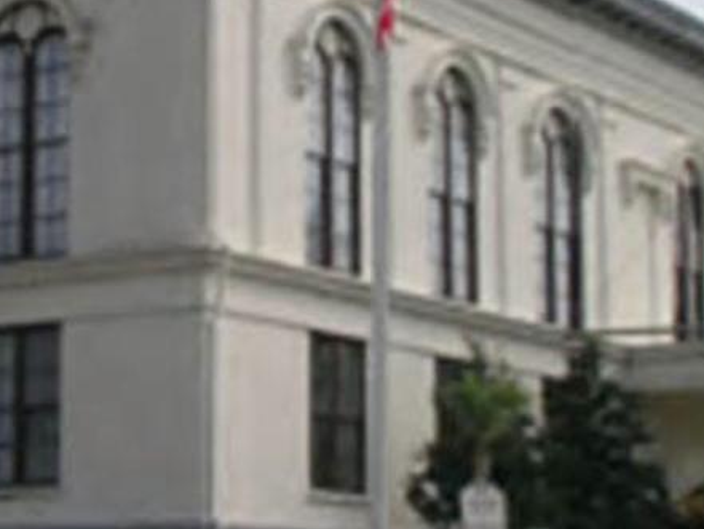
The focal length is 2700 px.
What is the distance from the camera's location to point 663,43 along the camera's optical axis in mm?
62815

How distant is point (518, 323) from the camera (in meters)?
55.1

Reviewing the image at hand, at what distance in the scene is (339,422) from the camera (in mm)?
49081

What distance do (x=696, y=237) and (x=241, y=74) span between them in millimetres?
21545

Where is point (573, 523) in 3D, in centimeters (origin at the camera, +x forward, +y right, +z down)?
(5060, 407, 477)

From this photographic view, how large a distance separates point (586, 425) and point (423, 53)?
25.5 ft

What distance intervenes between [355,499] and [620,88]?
50.7ft

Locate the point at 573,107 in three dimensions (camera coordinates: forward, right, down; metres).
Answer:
(58.61, 4.76, -3.37)

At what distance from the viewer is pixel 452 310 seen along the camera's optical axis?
5285cm

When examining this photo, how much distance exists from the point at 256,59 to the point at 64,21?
3.49 meters

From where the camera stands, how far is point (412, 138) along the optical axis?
52.2 meters

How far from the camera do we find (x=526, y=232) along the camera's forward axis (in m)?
56.5

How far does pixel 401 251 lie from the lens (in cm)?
5156

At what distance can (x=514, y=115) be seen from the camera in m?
56.0

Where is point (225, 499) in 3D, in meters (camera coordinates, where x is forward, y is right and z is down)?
(45.46, -2.12, 3.94)

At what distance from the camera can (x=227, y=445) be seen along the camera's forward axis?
149 ft

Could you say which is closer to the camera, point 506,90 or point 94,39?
point 94,39

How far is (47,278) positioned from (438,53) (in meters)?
10.3

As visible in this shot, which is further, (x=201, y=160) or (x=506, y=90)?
(x=506, y=90)

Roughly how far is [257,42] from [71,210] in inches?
173
